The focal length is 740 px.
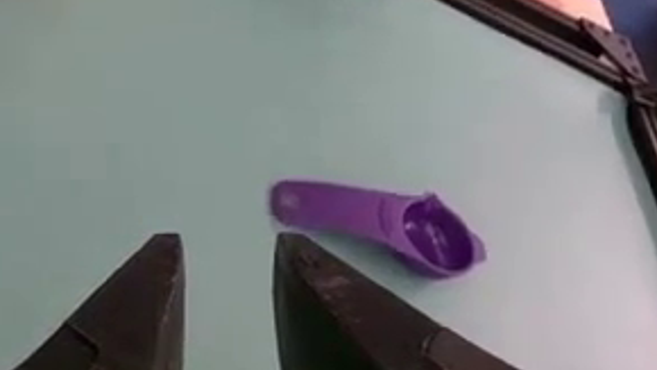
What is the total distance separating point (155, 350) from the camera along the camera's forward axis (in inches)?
2.71

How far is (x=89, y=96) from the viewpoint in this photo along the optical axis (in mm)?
396

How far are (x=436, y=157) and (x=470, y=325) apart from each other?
0.413 ft

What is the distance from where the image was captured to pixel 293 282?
0.093 m

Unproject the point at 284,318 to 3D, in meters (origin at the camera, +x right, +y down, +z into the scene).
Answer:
(-0.006, 0.018, 0.100)

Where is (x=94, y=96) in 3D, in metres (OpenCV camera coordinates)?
(-0.132, -0.050, 0.399)

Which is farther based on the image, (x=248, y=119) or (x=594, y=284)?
(x=594, y=284)

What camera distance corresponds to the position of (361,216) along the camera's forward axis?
43.5 centimetres

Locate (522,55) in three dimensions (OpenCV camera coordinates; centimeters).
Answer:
(16.5, -11.5, 68.9)

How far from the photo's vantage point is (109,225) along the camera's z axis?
358 mm

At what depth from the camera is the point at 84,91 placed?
1.298 ft

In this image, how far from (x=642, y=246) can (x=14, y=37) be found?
1.576 ft

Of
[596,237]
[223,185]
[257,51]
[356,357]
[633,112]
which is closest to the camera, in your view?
[356,357]

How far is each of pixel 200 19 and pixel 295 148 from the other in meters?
0.110

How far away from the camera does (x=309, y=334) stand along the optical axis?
0.089 m

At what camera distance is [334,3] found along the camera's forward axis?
0.579 metres

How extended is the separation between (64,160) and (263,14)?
21.4 centimetres

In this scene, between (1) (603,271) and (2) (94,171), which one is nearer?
(2) (94,171)

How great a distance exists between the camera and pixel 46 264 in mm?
328

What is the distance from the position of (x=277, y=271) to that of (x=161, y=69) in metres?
0.360

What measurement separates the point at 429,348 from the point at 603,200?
0.581 meters

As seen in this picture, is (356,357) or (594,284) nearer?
(356,357)

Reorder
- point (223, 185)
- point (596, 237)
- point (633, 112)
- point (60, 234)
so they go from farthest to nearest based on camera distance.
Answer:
point (633, 112) → point (596, 237) → point (223, 185) → point (60, 234)
